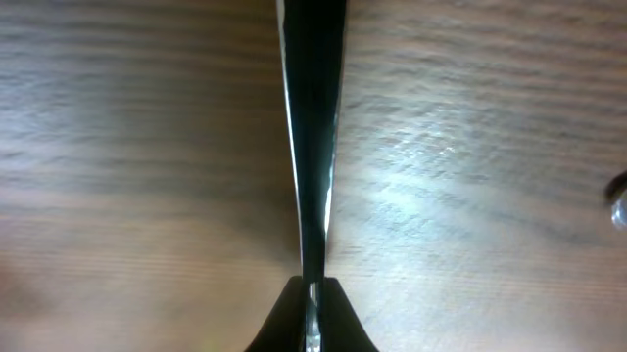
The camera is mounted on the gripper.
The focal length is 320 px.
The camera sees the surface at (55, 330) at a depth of 136 mm.
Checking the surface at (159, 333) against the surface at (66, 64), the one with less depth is the surface at (66, 64).
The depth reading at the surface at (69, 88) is 62 mm.
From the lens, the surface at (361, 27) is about 54 mm away.
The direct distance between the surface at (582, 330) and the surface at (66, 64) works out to 191 mm.
